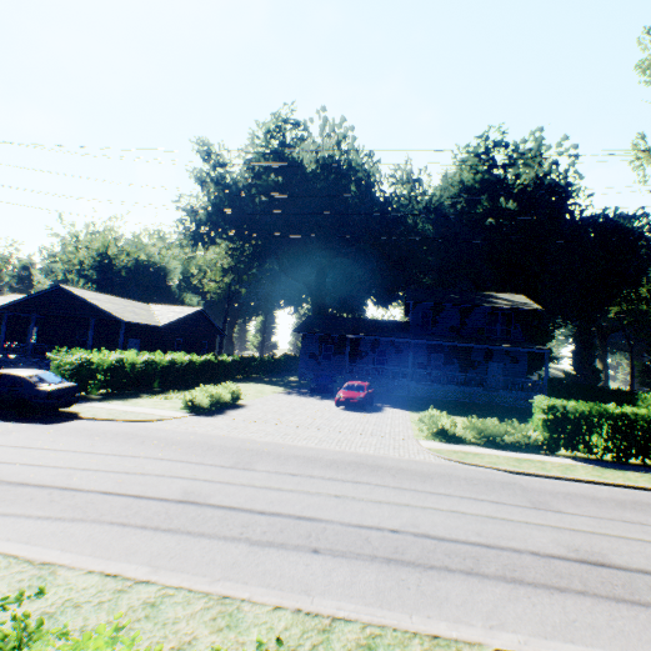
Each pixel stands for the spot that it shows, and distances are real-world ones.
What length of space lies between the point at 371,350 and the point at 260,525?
29570mm

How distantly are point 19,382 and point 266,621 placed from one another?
50.4 ft

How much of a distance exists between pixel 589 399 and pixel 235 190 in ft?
175

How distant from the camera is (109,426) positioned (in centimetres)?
1484

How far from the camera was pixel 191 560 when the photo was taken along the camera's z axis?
624 cm

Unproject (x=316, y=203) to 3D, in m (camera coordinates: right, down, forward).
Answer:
(-1.08, -16.11, 52.89)

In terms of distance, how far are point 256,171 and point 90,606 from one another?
170ft

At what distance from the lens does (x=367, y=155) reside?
6764 centimetres

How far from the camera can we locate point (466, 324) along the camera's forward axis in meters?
35.3

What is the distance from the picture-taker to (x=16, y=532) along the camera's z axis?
22.0 feet

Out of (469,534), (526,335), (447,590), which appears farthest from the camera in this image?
(526,335)

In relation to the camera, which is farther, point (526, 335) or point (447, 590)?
point (526, 335)

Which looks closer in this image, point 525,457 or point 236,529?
point 236,529

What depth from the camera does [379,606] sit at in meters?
5.40

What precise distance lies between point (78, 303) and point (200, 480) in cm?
2624

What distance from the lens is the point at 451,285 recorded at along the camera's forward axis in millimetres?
61737

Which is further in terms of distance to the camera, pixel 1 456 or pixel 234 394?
pixel 234 394

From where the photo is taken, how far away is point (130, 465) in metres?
10.6

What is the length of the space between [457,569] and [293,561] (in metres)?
2.74

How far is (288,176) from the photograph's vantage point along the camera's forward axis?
48654 mm

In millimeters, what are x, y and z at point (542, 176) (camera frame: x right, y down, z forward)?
(29303, -20010, 53096)

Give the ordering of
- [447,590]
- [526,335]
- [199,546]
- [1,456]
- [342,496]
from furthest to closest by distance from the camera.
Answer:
[526,335], [1,456], [342,496], [199,546], [447,590]

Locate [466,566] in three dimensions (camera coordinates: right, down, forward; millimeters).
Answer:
(2392, 4072, 6620)
